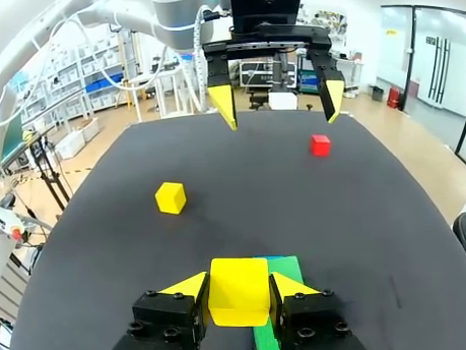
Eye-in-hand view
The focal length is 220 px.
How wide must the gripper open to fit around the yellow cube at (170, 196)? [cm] 4.3 centimetres
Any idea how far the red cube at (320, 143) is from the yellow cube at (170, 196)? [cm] 27.8 centimetres
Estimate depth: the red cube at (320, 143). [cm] 37.6 centimetres
